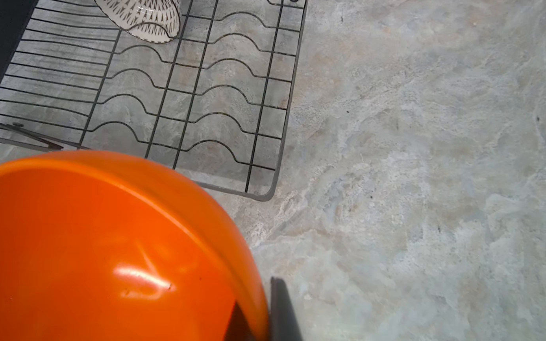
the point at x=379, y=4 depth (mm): 364
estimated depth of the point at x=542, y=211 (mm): 313
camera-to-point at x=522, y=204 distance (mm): 314
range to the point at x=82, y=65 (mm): 360
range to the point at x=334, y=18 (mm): 362
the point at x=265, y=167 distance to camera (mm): 305
